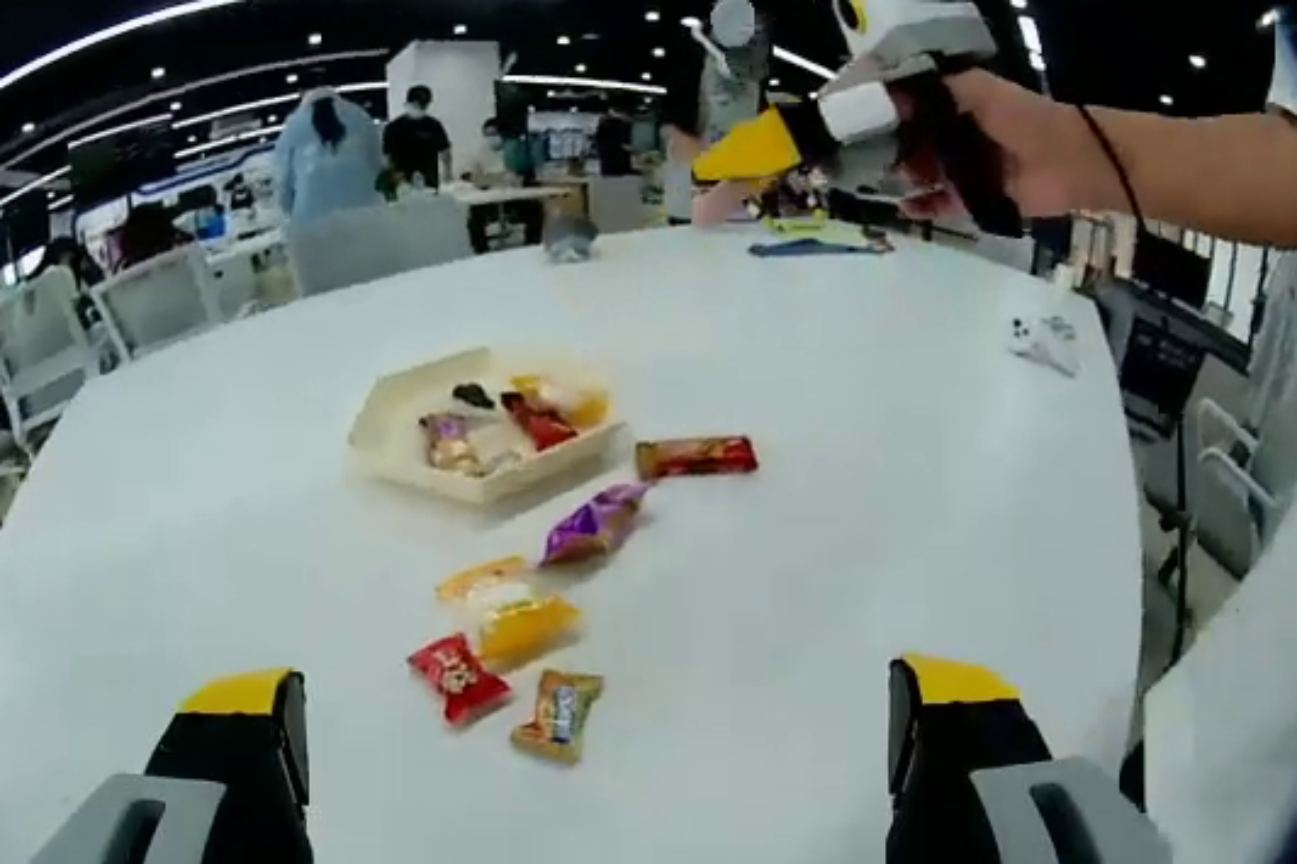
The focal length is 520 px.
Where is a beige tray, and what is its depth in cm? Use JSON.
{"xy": [388, 439], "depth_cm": 38.3}
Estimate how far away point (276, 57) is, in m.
3.557
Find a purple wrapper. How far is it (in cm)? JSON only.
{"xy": [599, 524], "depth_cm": 27.8}
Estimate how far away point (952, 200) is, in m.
0.221
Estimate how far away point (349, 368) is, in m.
0.540
